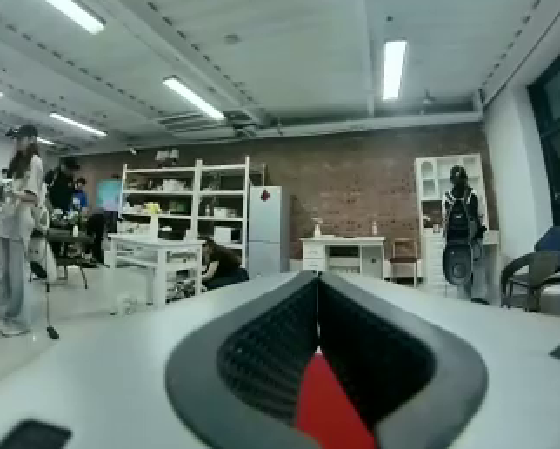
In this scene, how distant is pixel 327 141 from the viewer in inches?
169.93

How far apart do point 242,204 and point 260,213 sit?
60.0cm

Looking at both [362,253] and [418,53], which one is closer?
[418,53]

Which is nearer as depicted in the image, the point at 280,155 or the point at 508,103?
the point at 508,103

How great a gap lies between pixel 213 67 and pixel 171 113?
199.7cm

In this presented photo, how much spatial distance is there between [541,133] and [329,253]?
345.9 cm

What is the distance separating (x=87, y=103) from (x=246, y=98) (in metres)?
2.930

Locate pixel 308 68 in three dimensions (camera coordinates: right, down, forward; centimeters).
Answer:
(33.3, -195.1, 290.5)

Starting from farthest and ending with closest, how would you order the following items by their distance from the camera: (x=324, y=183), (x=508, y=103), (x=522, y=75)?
1. (x=324, y=183)
2. (x=508, y=103)
3. (x=522, y=75)

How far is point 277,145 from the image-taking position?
4609mm

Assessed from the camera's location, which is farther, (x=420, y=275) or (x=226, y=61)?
(x=420, y=275)

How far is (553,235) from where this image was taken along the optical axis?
65.86 inches

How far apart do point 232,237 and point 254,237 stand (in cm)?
43.6

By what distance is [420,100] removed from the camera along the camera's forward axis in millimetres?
3589

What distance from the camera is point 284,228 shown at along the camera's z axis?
4.214 metres

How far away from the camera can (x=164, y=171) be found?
4.661 m

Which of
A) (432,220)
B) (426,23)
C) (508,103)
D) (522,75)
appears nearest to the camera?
(426,23)

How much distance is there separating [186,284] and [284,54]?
3.020 meters

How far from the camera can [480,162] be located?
10.758 ft

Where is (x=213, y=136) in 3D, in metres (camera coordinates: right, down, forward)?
(-1.314, -1.620, 4.801)

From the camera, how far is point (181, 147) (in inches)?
207.07

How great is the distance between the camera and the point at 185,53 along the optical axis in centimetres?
242.6

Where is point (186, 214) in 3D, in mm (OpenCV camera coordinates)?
(-1645, -126, 4689)
